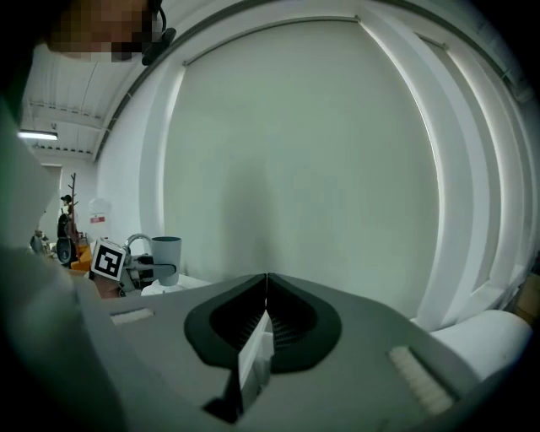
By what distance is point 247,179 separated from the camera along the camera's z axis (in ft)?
1.703

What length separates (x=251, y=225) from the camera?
52.3 centimetres

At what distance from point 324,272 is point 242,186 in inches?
19.07

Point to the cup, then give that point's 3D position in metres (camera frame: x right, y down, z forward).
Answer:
(166, 256), at (-0.240, 0.102, 0.242)

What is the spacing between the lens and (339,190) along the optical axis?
1.389ft

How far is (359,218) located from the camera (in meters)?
0.407

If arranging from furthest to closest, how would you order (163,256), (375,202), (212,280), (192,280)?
1. (212,280)
2. (192,280)
3. (375,202)
4. (163,256)

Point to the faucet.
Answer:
(130,239)

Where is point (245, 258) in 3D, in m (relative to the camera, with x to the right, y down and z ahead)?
(-0.103, 0.199, 0.537)

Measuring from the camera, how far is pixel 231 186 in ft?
1.778

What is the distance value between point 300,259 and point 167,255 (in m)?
0.434

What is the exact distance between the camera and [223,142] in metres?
0.549

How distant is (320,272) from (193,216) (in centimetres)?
65.7

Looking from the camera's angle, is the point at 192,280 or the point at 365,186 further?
the point at 192,280

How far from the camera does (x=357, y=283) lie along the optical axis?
1.351 ft

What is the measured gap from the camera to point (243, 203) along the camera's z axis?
528 millimetres

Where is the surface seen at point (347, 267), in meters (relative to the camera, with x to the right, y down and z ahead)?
(0.298, 0.209, 0.423)

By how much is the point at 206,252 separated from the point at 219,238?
0.127 meters

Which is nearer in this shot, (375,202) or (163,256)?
(163,256)
